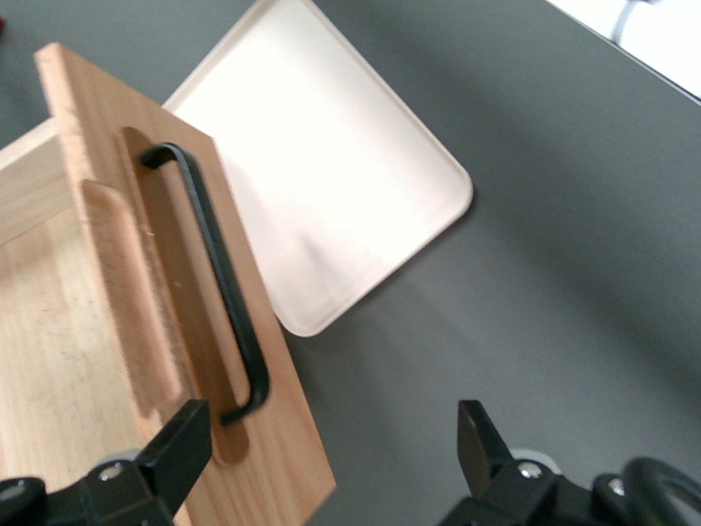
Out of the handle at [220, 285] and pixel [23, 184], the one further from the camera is pixel [23, 184].
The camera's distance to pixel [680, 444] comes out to 38 cm.
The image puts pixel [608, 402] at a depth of 40 cm.
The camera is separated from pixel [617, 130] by 41 cm.
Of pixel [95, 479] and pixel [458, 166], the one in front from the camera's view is pixel [95, 479].
